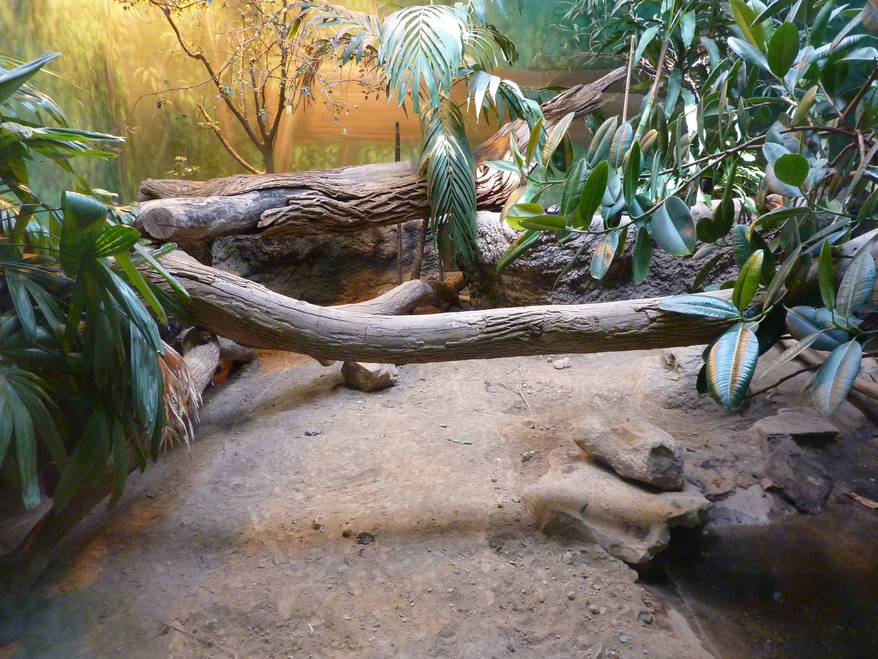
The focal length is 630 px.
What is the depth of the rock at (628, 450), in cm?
170.7
